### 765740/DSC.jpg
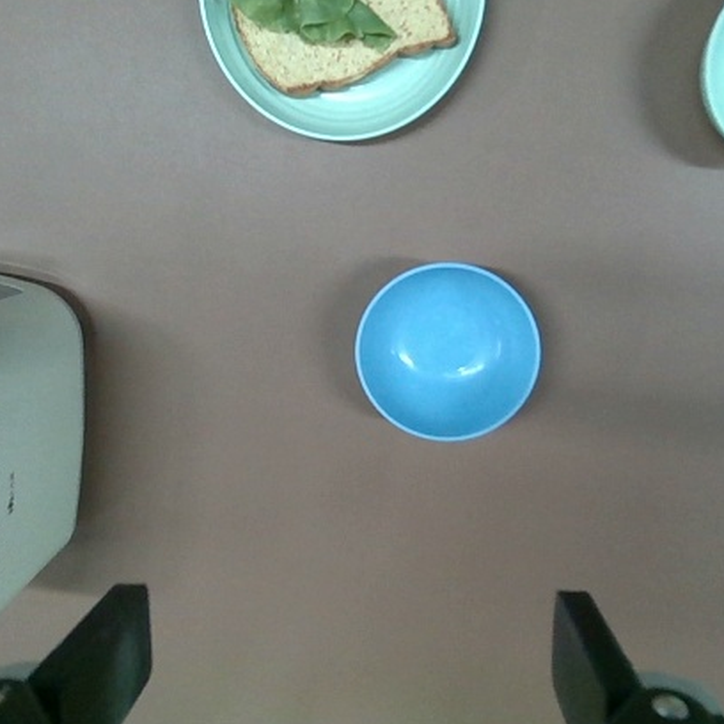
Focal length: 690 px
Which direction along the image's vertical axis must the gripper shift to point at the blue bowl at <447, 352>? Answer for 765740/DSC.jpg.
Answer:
Up.
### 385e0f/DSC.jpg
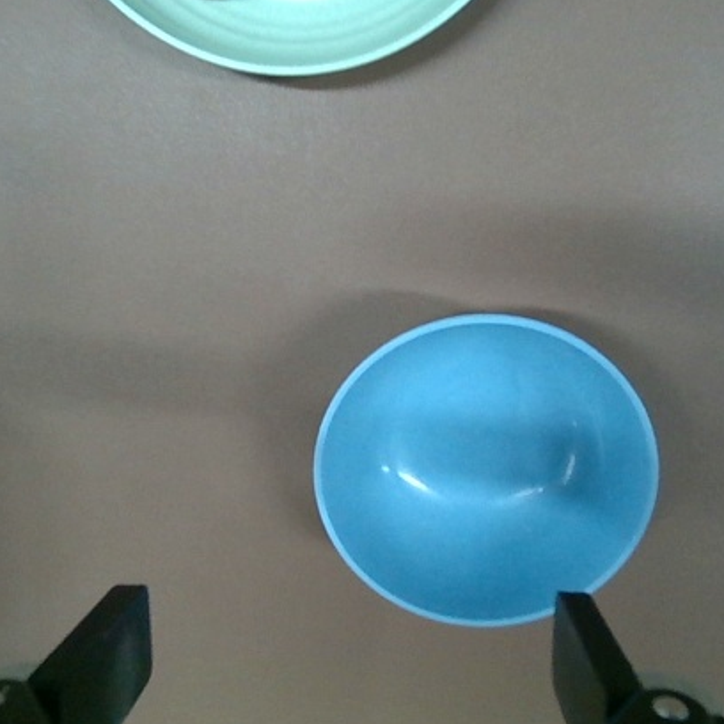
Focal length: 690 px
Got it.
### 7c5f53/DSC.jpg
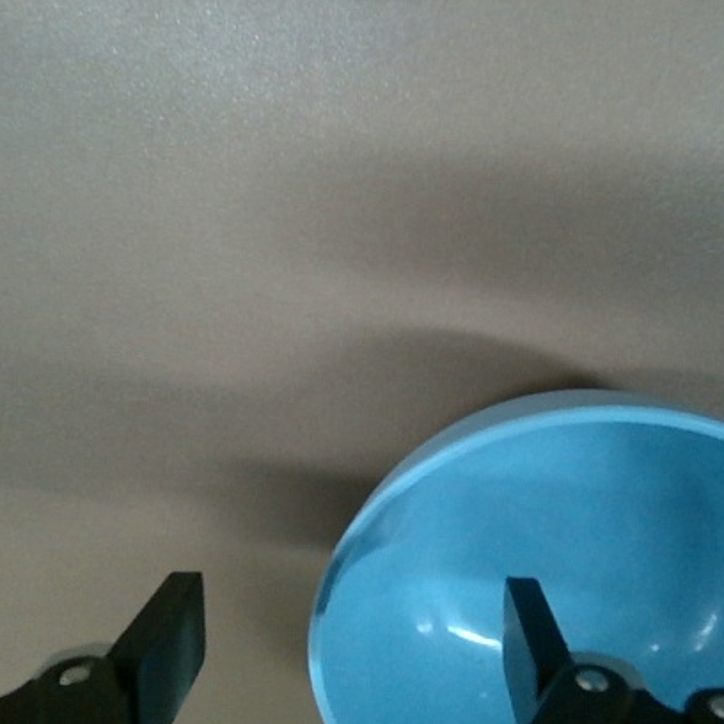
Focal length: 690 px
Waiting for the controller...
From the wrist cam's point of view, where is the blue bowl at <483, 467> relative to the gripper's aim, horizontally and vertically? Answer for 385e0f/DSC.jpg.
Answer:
5.1 centimeters right / 0.2 centimeters up.
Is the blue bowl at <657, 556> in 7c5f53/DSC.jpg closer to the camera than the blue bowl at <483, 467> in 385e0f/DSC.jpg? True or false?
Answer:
True.
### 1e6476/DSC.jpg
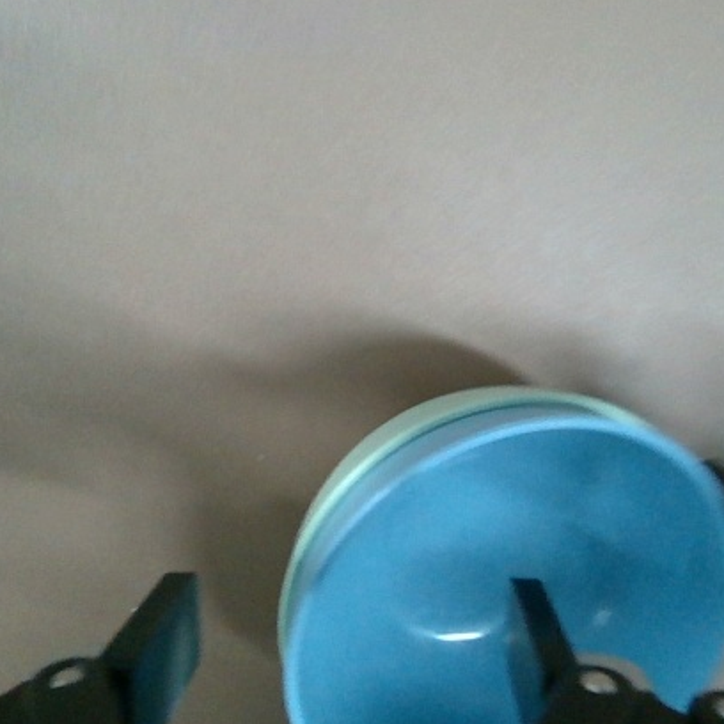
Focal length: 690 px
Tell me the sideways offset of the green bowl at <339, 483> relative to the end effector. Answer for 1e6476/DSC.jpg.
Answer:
0.4 centimeters left.
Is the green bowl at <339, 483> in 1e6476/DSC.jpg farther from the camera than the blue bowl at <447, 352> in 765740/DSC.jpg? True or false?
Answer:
False.
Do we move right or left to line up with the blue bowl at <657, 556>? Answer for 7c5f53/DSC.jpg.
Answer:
Right.
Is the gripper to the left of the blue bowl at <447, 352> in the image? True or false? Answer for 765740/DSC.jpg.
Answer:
True.
